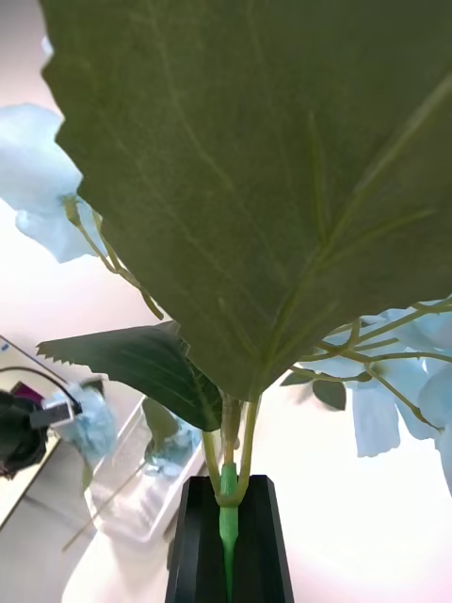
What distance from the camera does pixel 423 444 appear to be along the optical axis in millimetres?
384

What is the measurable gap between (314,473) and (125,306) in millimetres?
1986

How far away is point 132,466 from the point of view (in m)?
0.847

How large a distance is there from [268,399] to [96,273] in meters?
1.828

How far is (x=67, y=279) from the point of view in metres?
2.177

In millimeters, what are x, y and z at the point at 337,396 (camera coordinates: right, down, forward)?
(167, 134, 530)

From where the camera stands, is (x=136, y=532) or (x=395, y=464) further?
(x=136, y=532)

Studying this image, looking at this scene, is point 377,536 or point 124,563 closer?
point 377,536

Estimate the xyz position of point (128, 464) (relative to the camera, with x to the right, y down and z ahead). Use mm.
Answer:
(-214, 372, 849)

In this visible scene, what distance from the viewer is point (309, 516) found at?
17.24 inches

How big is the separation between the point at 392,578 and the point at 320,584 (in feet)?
0.265

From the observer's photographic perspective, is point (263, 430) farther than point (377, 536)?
Yes

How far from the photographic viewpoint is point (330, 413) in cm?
52.6

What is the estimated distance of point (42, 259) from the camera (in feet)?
6.981

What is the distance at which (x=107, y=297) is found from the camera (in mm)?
2276

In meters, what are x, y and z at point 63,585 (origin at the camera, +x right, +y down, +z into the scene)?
(-0.847, 1.521, 1.968)

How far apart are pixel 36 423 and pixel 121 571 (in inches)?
14.11

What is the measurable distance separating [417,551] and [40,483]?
7.097 ft

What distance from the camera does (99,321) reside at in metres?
2.237

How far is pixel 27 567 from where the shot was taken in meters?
1.906

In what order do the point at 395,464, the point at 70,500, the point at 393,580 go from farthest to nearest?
the point at 70,500 → the point at 395,464 → the point at 393,580

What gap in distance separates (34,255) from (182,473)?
1.844 m

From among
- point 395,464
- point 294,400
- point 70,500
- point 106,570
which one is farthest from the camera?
point 70,500
